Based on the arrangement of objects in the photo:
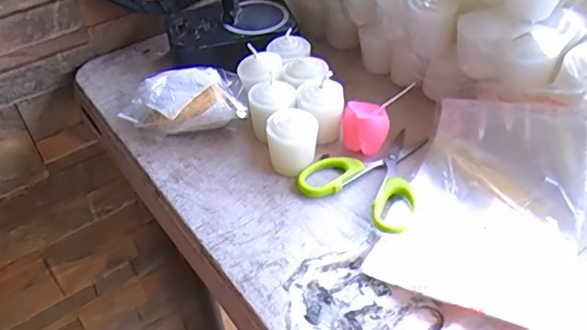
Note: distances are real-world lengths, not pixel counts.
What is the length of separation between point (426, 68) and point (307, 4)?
6.04 inches

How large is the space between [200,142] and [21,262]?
360mm

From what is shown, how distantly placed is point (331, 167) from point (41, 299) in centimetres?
50.3

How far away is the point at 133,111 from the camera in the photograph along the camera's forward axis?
0.439 meters

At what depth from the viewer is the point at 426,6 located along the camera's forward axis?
0.401 metres

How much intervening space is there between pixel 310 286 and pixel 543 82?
0.214 m

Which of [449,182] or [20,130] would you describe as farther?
[20,130]

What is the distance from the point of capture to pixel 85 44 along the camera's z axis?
21.23 inches

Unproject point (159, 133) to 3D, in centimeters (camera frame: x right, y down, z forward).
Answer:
(-11.0, -2.6, 43.5)

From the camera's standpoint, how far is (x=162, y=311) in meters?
0.884

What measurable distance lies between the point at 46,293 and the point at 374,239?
52.8 centimetres

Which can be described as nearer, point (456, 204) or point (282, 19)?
point (456, 204)

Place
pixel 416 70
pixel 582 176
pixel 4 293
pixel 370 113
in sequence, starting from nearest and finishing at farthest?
pixel 582 176
pixel 370 113
pixel 416 70
pixel 4 293

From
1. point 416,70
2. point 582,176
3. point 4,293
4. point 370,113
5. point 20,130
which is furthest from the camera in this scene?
point 4,293

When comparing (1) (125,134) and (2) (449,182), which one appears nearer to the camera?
(2) (449,182)

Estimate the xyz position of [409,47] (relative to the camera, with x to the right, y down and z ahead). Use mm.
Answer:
(99, -100, 454)

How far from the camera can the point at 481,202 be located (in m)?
0.374

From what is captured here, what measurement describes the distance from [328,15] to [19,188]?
387mm

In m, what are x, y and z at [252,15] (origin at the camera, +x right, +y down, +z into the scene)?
(-0.040, -0.143, 0.513)

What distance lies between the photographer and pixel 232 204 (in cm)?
39.3

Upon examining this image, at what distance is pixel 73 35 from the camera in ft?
1.729

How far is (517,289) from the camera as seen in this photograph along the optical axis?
1.061ft

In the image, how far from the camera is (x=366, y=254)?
0.358 meters
